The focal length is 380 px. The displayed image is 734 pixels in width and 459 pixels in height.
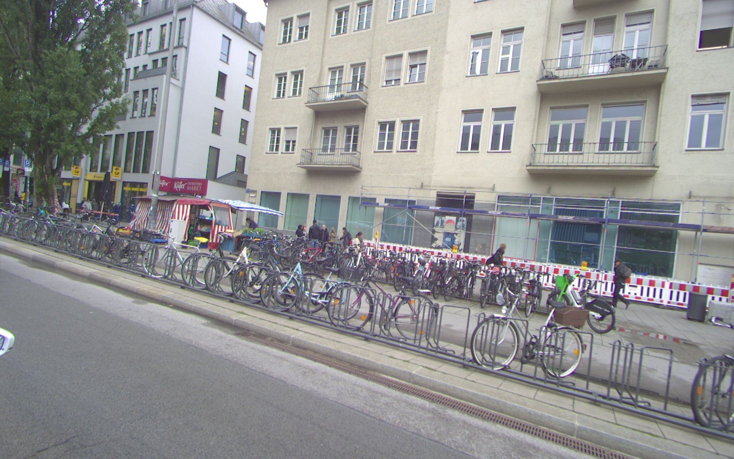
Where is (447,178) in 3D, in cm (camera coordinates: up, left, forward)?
(320, -430, 2061)

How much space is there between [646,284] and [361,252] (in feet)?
37.8

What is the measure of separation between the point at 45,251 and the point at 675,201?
21.9 meters

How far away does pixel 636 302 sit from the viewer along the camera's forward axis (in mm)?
15304

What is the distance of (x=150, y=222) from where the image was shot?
1747 cm

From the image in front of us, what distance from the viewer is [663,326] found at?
397 inches

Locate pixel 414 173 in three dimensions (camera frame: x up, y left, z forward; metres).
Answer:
(3.67, -2.65, 21.58)

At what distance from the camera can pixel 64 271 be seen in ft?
27.5

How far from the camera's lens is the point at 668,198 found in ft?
51.5

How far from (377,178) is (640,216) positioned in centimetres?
1324

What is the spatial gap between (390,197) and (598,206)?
416 inches

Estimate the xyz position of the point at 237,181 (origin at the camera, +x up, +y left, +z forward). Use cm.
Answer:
(505, 1186, 3418)

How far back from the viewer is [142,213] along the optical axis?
1861 centimetres

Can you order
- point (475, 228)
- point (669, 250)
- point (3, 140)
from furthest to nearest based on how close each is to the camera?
point (3, 140) → point (475, 228) → point (669, 250)

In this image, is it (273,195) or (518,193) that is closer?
(518,193)

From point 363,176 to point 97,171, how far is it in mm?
29873

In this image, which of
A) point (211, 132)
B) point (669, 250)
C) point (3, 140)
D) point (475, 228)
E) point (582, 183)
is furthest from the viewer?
point (211, 132)

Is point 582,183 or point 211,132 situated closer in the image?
point 582,183

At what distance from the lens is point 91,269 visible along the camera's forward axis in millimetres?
8214

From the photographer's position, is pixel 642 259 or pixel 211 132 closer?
pixel 642 259

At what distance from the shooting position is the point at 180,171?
33.4 m

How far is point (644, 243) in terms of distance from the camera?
1581cm

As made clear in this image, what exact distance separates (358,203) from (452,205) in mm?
5779
